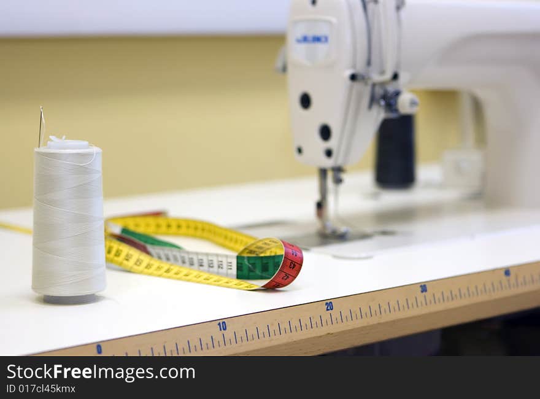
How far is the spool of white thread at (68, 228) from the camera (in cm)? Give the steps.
Opposite edges: (68, 139), (68, 300)
True span: about 13.2 cm
Apparent span = 300 - 139 = 161 px
Focal length: about 1680 px
Depth = focal length * true span / apparent span = 1680 * 13.2 / 161 = 137.7 cm
